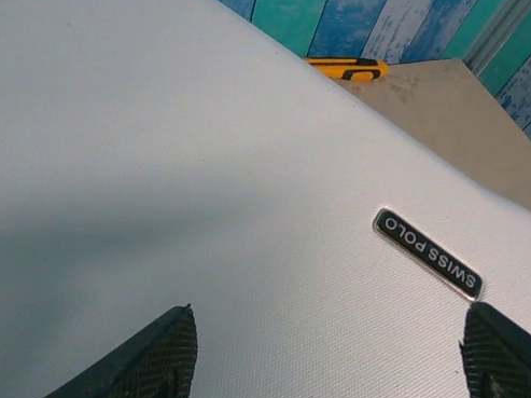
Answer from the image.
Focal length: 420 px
On a slide of this picture viewed from its reverse side, which way from the small black badge at (428,252) is the white shell at (196,191), right or left? right
To nest the white shell at (196,191) onto the small black badge at (428,252), which horizontal direction must the white shell at (196,191) move as the camera sees it: left or right? right
